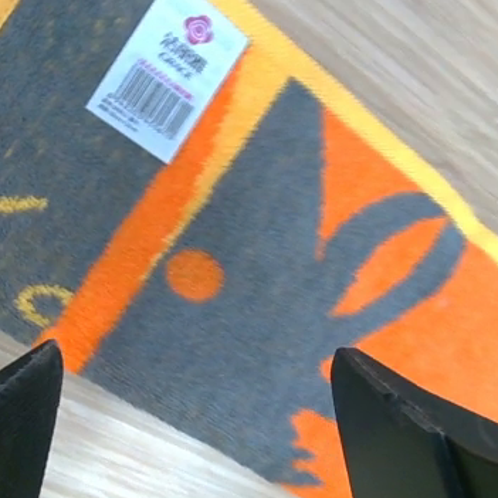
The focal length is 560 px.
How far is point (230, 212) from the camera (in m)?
0.190
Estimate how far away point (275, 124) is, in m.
0.189
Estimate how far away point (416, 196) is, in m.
0.206
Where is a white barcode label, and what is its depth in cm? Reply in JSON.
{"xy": [161, 84], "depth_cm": 17.6}
